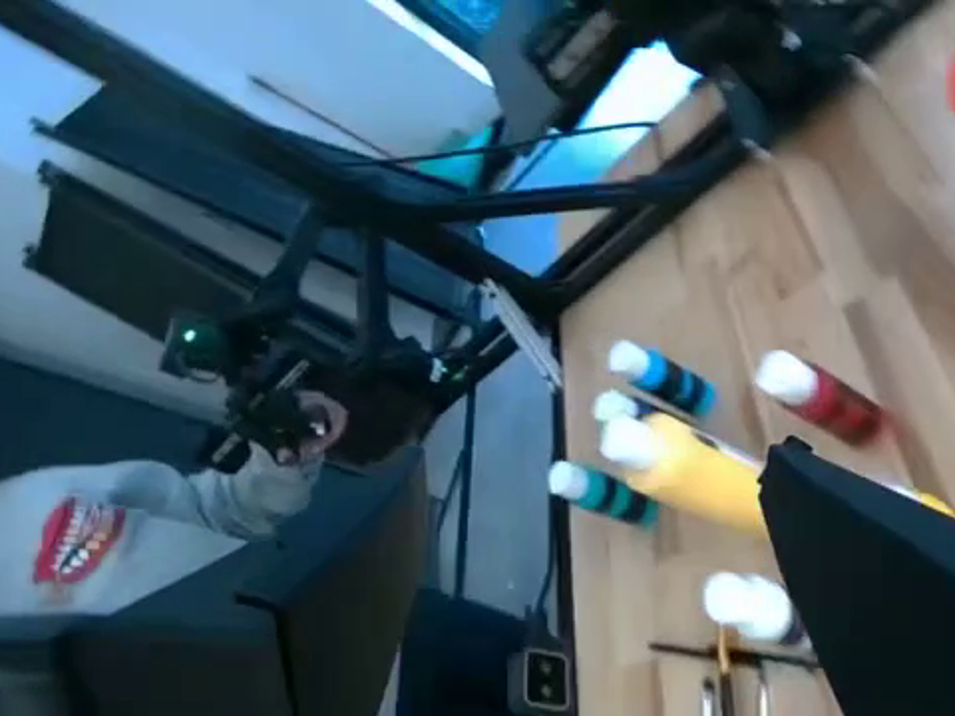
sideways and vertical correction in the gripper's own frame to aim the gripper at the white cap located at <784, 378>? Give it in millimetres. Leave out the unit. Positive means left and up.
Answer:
(-130, -88)
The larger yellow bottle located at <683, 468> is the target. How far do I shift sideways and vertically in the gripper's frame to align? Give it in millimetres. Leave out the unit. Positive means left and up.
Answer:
(-69, -135)
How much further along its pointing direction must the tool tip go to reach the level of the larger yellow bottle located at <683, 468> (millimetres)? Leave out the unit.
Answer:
234
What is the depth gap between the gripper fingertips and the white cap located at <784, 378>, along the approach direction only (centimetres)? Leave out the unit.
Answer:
25.7
